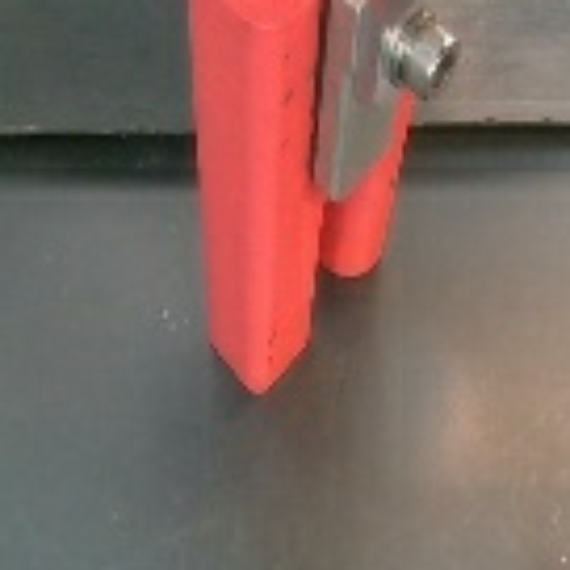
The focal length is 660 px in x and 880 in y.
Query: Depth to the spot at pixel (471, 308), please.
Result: 20.4cm
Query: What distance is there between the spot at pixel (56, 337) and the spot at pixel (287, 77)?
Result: 10.9cm
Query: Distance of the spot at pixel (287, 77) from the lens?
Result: 12.7cm
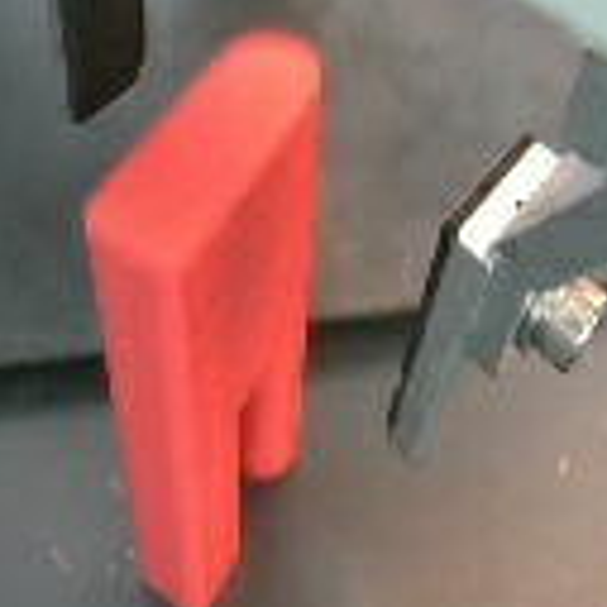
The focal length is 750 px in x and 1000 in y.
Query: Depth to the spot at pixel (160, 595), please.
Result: 20.8cm
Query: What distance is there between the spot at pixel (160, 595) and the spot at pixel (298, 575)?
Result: 4.0cm
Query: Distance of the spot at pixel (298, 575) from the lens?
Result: 21.6cm
